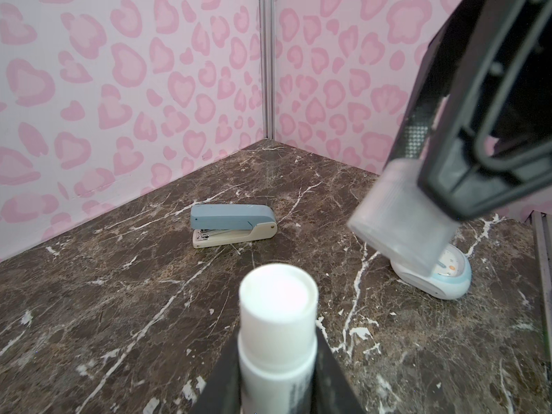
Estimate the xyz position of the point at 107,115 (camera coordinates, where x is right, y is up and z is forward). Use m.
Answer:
(-0.343, 0.174, 0.471)

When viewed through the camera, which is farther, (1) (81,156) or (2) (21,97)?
(1) (81,156)

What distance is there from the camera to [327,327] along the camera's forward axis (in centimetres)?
30.4

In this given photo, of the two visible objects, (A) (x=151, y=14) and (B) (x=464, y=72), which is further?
(A) (x=151, y=14)

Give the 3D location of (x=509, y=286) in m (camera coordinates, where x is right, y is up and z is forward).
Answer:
(0.352, -0.112, 0.349)

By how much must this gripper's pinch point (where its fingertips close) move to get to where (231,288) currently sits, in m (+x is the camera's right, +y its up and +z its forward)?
(-0.066, -0.064, 0.255)

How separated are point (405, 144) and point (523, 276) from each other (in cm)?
45.2

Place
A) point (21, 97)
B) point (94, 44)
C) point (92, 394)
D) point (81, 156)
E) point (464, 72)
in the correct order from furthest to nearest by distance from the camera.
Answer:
point (81, 156) → point (94, 44) → point (21, 97) → point (92, 394) → point (464, 72)

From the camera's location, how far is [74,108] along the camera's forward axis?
1.410 ft

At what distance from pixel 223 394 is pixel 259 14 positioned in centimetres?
82.5

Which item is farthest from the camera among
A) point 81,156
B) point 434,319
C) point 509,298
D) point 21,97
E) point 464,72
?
point 81,156

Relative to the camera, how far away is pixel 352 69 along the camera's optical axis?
1.986 feet

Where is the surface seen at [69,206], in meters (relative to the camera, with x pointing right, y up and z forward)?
(-0.421, 0.001, 0.472)

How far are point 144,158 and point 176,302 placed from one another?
1.202 feet

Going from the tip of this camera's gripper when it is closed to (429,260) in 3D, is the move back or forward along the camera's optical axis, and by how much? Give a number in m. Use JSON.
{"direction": "back", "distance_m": 0.033}

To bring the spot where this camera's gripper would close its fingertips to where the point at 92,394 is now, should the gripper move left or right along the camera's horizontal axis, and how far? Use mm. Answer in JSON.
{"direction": "left", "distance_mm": 196}

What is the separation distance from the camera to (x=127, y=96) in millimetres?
488

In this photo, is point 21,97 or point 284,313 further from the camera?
point 21,97

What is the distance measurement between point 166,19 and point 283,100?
382 millimetres

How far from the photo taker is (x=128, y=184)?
0.546 metres

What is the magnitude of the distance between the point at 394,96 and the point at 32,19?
704 millimetres

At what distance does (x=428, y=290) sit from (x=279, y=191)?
0.336 m

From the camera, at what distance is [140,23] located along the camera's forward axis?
46.3 cm

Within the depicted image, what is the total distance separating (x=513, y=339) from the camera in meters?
0.291

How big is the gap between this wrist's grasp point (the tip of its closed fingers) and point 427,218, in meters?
0.071

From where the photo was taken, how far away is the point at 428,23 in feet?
1.569

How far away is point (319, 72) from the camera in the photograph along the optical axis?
2.169 feet
